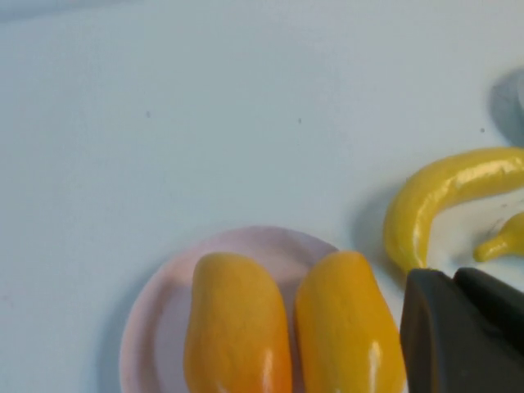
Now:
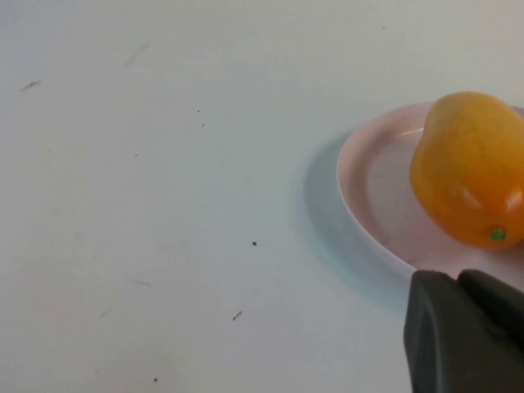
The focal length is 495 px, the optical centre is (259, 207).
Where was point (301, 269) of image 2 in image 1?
out of view
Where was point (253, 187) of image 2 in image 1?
out of view
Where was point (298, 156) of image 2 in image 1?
[85, 339]
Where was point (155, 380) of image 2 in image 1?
out of view
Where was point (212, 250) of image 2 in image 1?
out of view
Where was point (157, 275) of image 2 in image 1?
out of view
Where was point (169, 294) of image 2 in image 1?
out of view
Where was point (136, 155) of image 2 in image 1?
out of view
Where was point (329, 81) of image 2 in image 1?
[108, 218]
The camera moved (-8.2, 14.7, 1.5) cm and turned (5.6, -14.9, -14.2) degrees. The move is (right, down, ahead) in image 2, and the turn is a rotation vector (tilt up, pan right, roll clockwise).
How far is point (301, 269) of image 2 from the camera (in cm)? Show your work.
Match in image 1: out of view, so can't triangulate
Depth: about 28.3 cm
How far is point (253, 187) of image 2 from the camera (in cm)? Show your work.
Match in image 1: out of view, so can't triangulate
Depth: about 33.5 cm
